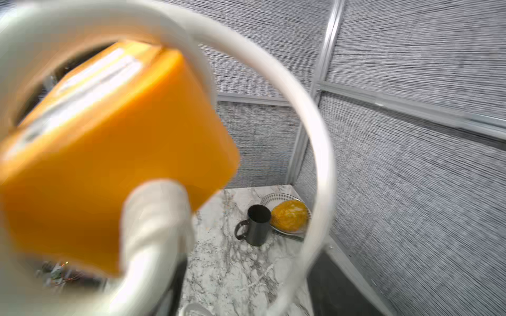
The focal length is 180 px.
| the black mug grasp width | 0.084 meters |
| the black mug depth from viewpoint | 0.563 meters |
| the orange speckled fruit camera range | 0.628 meters |
